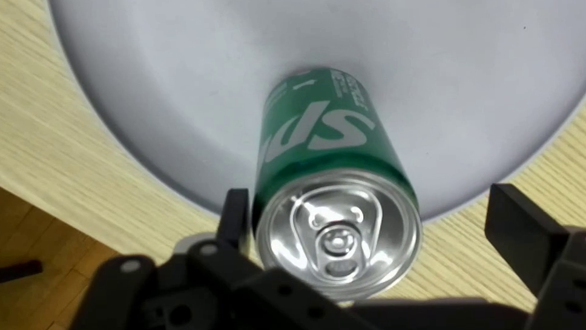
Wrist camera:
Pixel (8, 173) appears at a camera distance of 0.248 metres.
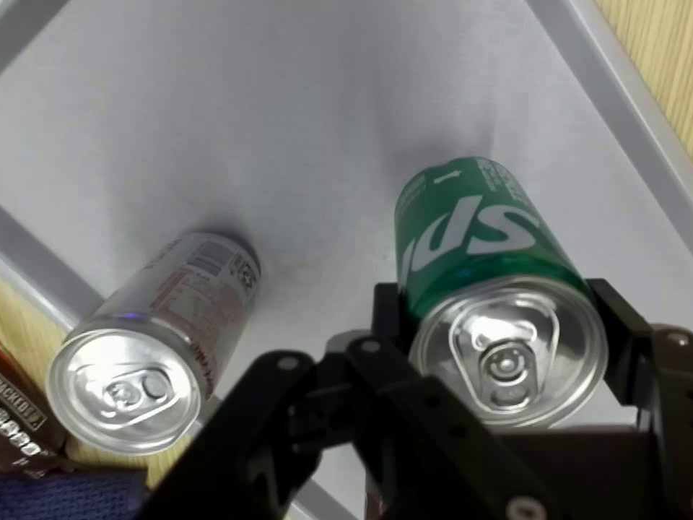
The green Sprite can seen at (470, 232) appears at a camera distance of 0.152 metres.
